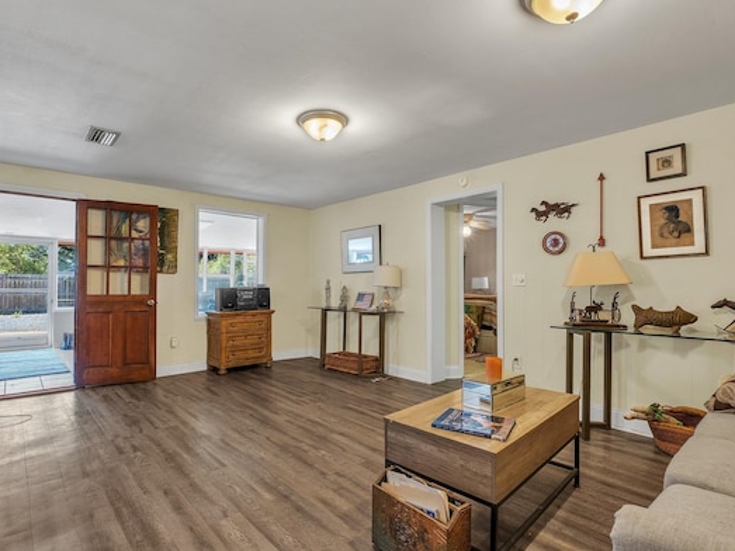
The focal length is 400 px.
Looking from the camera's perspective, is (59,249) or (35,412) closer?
(35,412)

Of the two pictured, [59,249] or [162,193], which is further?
[59,249]

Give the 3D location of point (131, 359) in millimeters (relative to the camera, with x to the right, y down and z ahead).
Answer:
(-2740, 970, 4433)

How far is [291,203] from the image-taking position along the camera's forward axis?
229 inches

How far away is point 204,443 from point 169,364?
2.48m

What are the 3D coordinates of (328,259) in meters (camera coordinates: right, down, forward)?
(-0.61, -0.24, 6.03)

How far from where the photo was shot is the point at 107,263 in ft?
14.5

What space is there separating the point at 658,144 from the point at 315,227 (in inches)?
171

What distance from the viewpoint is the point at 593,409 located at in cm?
340

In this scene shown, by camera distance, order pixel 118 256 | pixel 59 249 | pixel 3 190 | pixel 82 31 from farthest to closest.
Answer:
1. pixel 59 249
2. pixel 118 256
3. pixel 3 190
4. pixel 82 31

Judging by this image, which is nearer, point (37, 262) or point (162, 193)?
point (162, 193)

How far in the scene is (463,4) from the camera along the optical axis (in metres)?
1.78

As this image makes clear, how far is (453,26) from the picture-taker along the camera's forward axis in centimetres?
191

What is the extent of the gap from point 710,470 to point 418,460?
3.24 feet

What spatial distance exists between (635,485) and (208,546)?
7.39 ft

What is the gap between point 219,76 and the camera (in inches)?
89.9

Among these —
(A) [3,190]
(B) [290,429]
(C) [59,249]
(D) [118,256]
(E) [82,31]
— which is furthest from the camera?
(C) [59,249]

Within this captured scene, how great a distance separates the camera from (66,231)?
23.5ft

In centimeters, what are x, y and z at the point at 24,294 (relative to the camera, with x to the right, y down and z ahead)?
(-691, 38, 757)

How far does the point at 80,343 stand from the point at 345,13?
14.0 ft

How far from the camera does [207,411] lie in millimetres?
3435

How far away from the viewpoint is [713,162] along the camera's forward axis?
2899 mm

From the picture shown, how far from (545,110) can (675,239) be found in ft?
4.32
